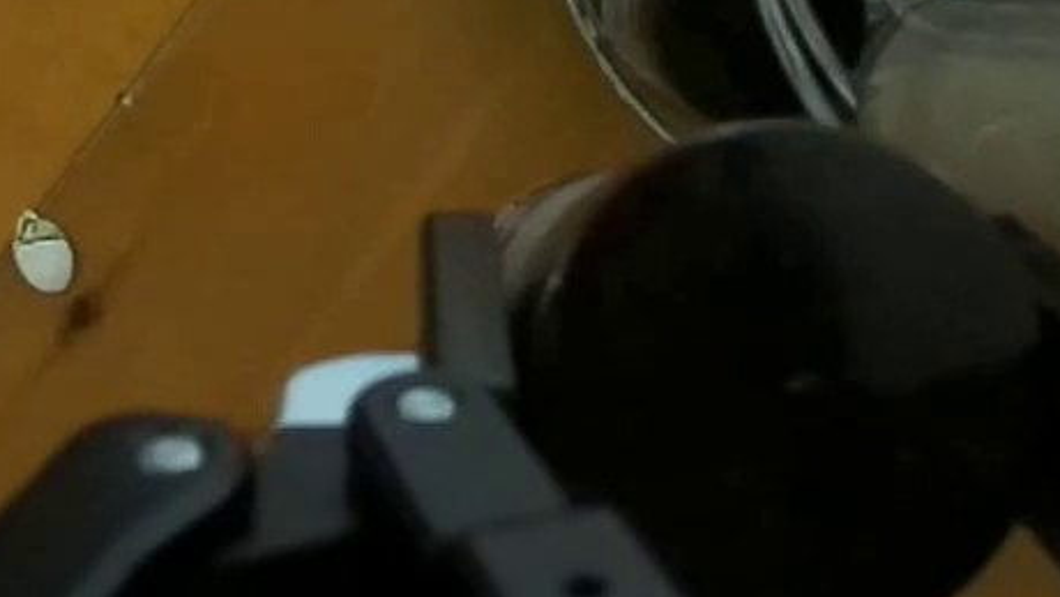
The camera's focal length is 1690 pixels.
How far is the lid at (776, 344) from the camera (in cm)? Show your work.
True size ~ 4.5 cm
Endpoints: (606, 177), (992, 557)
Apparent size = sqrt((992 - 606)**2 + (557 - 177)**2) = 542 px
Depth = focal length * true size / apparent size = 1690 * 4.5 / 542 = 14.0 cm
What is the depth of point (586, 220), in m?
0.144
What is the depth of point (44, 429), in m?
0.431
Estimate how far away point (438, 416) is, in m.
0.124
